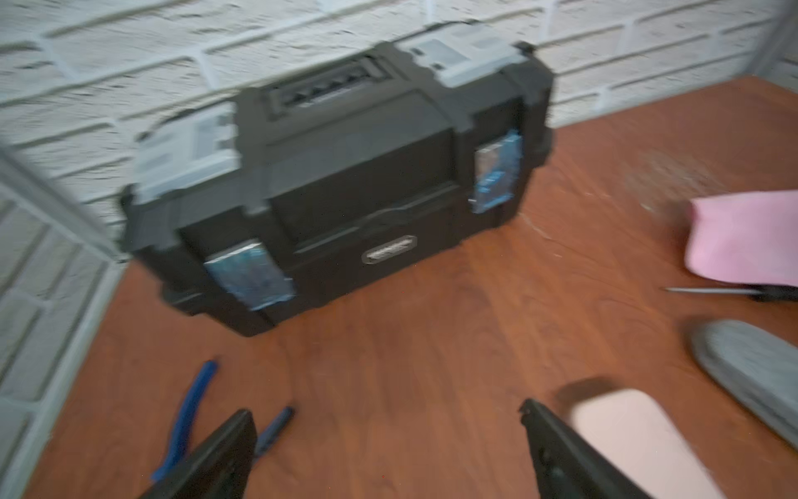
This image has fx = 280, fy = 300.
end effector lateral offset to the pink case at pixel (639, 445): 192 millimeters to the right
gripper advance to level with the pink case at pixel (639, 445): 68 millimeters
